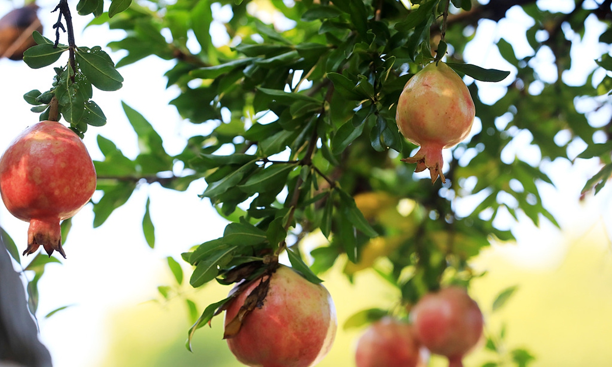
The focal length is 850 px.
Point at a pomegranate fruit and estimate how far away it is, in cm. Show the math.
Position in the image: (434, 115)
Opposite edges: (432, 182), (440, 61)
Apparent size = sqrt((440 - 432)**2 + (182 - 61)**2) = 121 px
Real size ~ 10.3 cm
Depth = focal length * real size / apparent size = 850 * 10.3 / 121 = 72.4 cm
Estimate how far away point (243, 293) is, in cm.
81.9
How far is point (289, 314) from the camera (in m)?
0.799
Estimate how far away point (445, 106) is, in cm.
71.5
